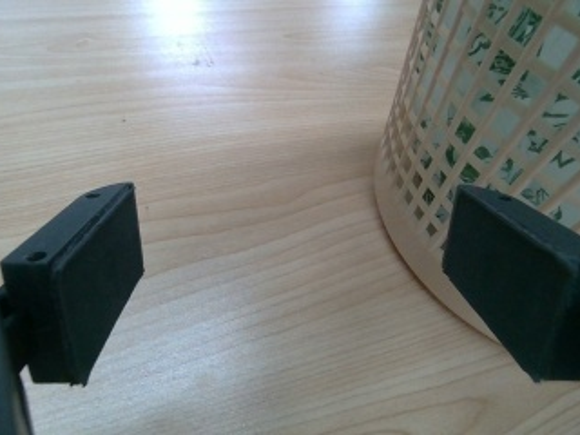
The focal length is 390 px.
- How far off is the cream lattice basket at (x=522, y=116) from whoever took this picture? [mm]
- 135 mm.
- Depth to the spot at pixel (x=178, y=370), please. [mm]
- 159 mm.
- How much distance separates the camera from the spot at pixel (x=20, y=82)? [mm]
- 245 mm.
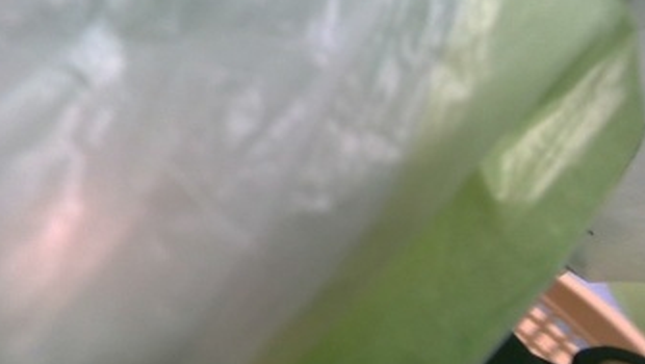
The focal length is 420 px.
- How far off is the spot at pixel (x=359, y=210) from whoever took this picture? [mm]
- 73 mm.
- Depth to the spot at pixel (x=362, y=199), please. [mm]
- 74 mm.
- How much distance separates the camera from the spot at pixel (x=372, y=214)? [mm]
- 73 mm.
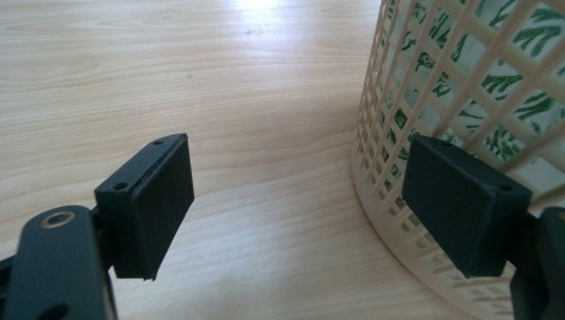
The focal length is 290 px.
- How far off is the basket wall at (x=460, y=86) from whoever took this picture? [mm]
- 88 mm.
- Depth to the spot at pixel (x=171, y=44), please. [mm]
- 261 mm.
- How much distance separates the camera from the spot at pixel (x=527, y=259)? [mm]
- 65 mm.
